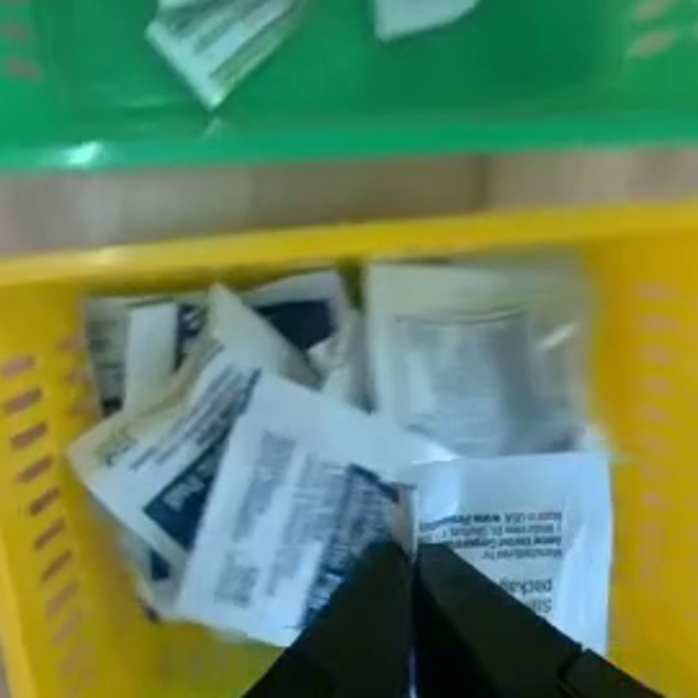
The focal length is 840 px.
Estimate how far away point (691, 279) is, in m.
0.170
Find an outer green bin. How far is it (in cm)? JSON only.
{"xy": [21, 81], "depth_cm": 16.9}
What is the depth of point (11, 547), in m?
0.156
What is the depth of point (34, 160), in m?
0.136
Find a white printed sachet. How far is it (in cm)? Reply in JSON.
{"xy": [302, 503], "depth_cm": 16.2}
